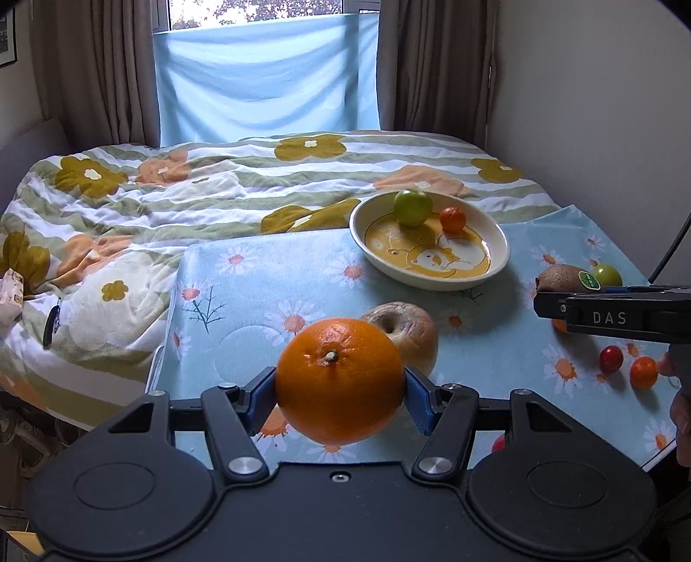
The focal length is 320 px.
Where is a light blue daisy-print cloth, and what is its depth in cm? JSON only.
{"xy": [245, 295], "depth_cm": 34.2}
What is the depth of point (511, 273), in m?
0.37
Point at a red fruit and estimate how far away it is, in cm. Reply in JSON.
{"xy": [610, 356], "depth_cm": 24.9}
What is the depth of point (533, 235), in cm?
43.3
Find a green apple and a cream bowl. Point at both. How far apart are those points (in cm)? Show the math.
Green apple: at (411, 203), depth ≈ 39.5 cm
Cream bowl: at (380, 205), depth ≈ 43.1 cm
Gap in the image plane ≈ 3.7 cm
Depth gap = 43.1 − 39.5 = 3.6 cm
Straight-line distance = √(gap in the image plane² + depth gap²) = √(3.7² + 3.6²) = 5.2 cm
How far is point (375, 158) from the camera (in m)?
1.05
